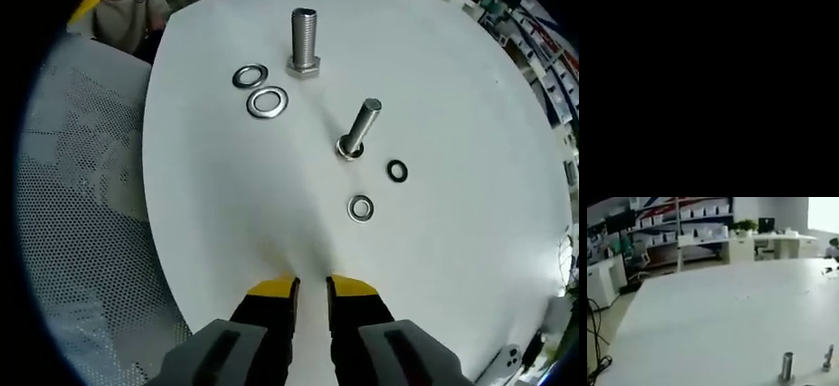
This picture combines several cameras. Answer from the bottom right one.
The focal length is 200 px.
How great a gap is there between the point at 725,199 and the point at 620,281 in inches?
140.14

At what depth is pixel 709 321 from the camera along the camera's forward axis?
585mm

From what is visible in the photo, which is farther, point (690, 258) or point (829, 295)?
point (690, 258)

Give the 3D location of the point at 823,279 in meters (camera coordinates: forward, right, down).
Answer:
(0.852, 0.535, -0.080)

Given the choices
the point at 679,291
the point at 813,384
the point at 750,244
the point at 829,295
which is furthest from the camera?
the point at 750,244

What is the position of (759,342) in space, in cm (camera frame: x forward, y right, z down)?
(44.9, 11.3, 12.2)

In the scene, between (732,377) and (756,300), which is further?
(756,300)

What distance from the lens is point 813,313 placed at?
543mm

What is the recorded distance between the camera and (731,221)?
17.611 feet

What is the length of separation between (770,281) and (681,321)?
1.502ft

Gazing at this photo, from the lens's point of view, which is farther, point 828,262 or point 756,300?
point 828,262

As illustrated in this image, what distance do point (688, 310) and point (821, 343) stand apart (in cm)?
44.7

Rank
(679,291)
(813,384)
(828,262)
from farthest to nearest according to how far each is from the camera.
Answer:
1. (828,262)
2. (679,291)
3. (813,384)

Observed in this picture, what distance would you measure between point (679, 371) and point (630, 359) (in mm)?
163

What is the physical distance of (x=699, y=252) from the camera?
18.552ft

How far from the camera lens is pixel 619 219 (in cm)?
360.4

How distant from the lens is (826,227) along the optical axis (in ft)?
10.88

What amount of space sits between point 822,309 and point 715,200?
17.971 feet

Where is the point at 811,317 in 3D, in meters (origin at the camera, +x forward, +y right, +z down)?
(0.527, 0.294, 0.070)

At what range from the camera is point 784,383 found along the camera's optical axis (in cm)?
31.4

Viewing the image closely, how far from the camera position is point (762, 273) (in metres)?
1.00

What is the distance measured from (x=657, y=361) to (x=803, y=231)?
15.206 feet

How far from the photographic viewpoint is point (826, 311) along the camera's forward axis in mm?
546
